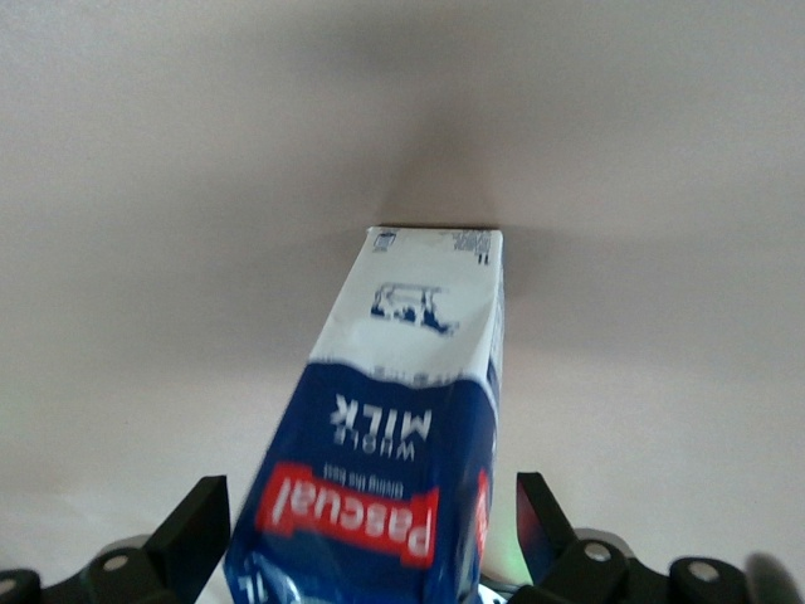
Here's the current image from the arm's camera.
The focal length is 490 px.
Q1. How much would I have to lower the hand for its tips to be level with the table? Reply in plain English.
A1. I'd estimate 15.0 cm.

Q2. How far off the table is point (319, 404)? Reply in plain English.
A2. It's 12.7 cm up.

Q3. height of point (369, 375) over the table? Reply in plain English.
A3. It's 11.2 cm up.

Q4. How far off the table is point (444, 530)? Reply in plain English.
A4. Its height is 16.5 cm.

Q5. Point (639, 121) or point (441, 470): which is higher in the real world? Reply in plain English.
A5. It's point (441, 470).

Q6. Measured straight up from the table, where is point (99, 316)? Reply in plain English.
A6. It's 0.0 cm up.

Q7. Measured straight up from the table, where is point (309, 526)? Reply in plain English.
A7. Its height is 17.1 cm.

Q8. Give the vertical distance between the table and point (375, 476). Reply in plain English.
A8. It's 15.3 cm up.

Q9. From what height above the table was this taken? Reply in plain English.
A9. It's 24.0 cm up.

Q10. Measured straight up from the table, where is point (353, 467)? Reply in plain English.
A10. It's 15.0 cm up.

